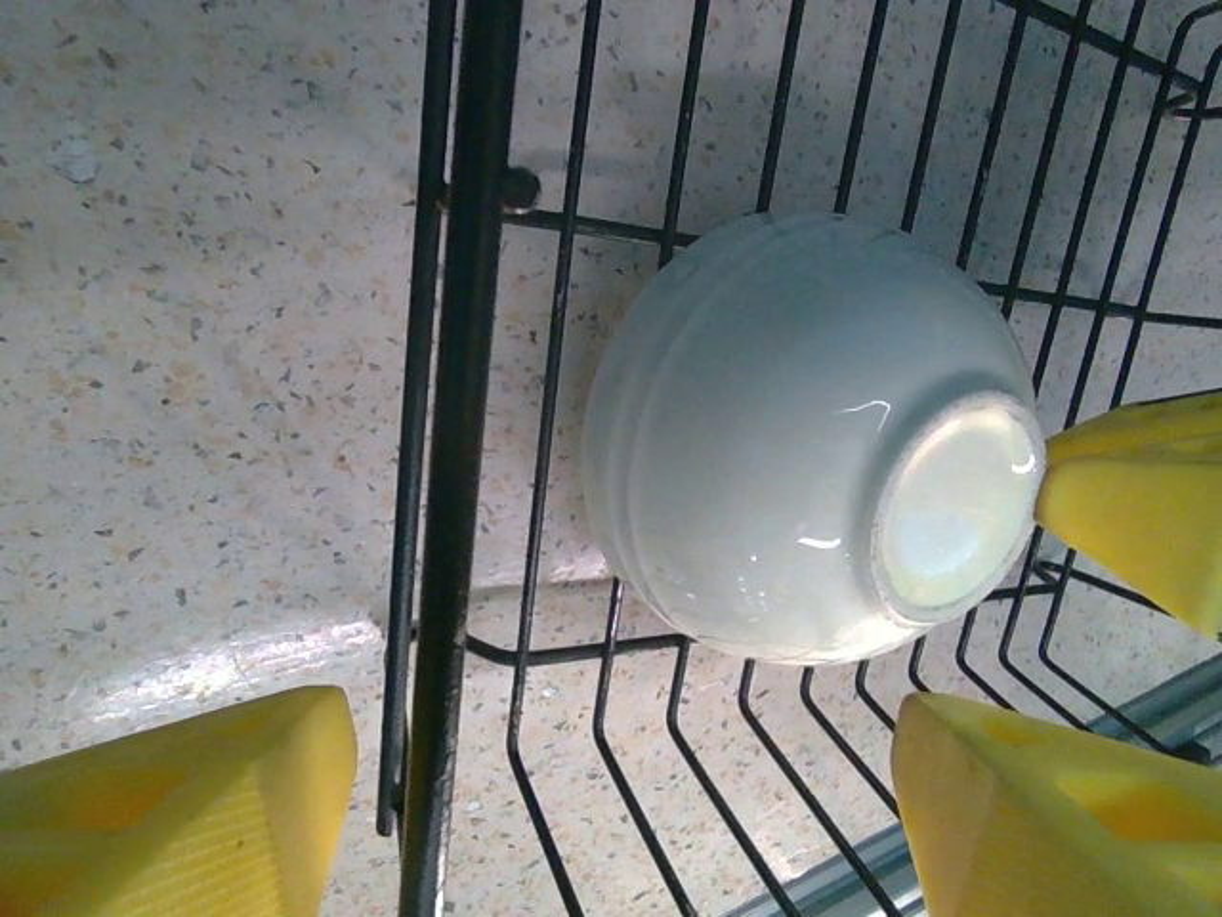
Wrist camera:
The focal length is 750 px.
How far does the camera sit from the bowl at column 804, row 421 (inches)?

5.4 inches

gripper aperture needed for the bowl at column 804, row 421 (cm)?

9.6 centimeters

